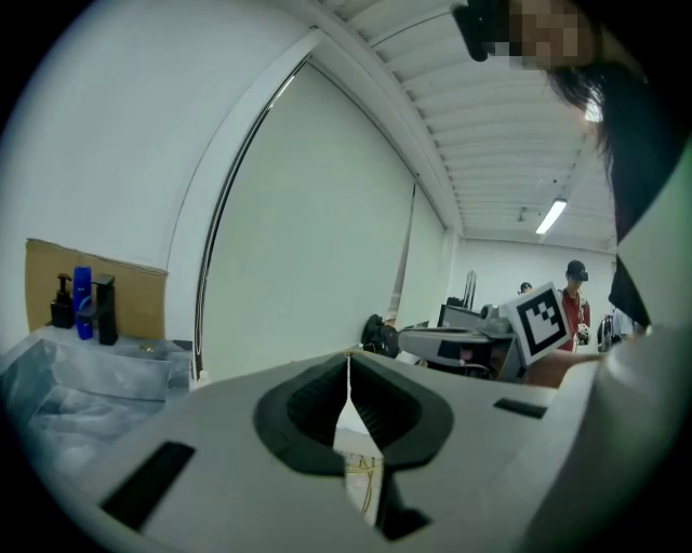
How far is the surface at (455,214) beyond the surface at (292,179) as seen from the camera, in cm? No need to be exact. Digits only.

202

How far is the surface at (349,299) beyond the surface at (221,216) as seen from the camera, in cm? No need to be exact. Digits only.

70

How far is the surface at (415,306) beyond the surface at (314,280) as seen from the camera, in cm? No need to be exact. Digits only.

132

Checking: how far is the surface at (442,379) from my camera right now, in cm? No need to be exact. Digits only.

7

